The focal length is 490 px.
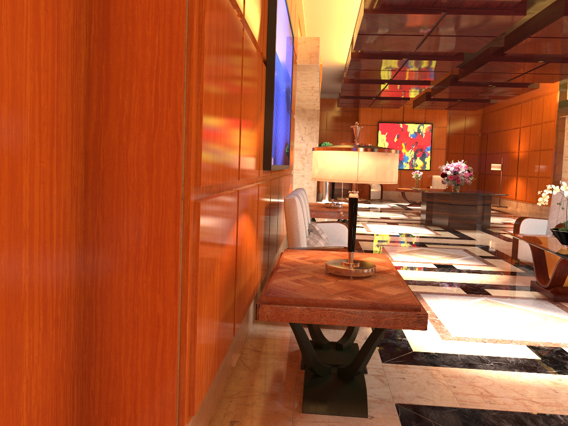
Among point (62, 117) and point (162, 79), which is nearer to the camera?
point (62, 117)

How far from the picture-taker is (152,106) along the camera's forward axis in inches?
62.4

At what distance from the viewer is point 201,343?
1770mm

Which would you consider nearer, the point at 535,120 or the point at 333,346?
the point at 333,346

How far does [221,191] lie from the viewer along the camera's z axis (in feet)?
6.95

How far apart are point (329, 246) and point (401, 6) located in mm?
3798

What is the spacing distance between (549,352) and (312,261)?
1.74 meters

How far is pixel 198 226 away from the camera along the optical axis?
1675mm

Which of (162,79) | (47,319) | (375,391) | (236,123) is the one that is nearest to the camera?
(47,319)

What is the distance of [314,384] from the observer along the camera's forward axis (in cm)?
244

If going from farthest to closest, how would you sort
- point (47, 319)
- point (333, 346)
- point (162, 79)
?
point (333, 346) > point (162, 79) > point (47, 319)

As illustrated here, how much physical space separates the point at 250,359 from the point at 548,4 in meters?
8.66

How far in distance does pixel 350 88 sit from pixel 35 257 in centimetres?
1250

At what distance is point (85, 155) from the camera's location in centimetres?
161

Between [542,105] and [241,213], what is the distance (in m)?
14.7

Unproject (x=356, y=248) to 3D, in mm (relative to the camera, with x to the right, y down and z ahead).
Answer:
(1059, 797, 7136)

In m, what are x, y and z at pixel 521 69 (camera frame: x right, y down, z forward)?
(4.84, -2.53, 10.04)

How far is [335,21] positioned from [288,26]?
6.17m

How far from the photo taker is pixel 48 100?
1389 millimetres

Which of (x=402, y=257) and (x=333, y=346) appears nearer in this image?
(x=333, y=346)

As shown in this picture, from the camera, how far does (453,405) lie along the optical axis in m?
2.46

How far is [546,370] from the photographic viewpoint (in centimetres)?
295

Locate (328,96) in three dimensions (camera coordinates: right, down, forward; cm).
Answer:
(185, -406, 2057)
